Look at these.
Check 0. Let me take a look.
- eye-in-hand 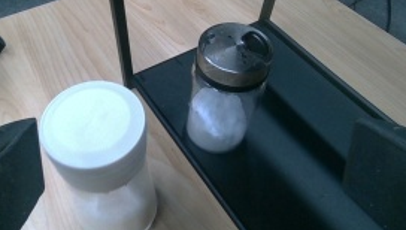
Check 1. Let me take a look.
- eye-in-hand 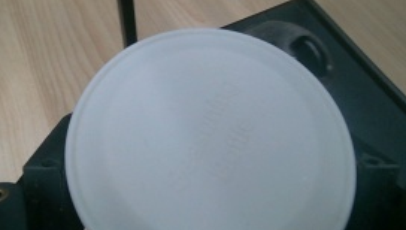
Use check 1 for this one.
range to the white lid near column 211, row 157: 0.07 metres
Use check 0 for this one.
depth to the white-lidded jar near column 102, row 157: 0.17 metres
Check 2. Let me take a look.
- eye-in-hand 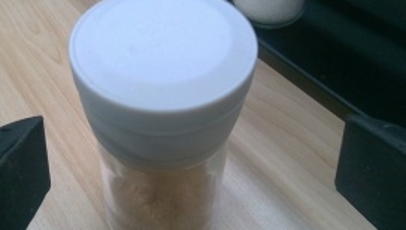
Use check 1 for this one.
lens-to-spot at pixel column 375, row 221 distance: 0.08 metres
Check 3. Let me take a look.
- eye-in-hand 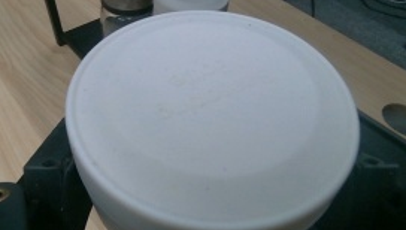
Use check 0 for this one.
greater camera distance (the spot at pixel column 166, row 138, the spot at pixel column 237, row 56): the spot at pixel column 166, row 138
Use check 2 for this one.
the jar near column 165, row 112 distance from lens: 0.08 metres
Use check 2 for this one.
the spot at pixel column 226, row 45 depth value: 0.10 metres
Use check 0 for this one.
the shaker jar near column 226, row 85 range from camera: 0.24 metres
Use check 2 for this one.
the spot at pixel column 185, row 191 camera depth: 0.13 metres
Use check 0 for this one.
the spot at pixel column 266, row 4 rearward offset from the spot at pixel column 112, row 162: 0.23 metres
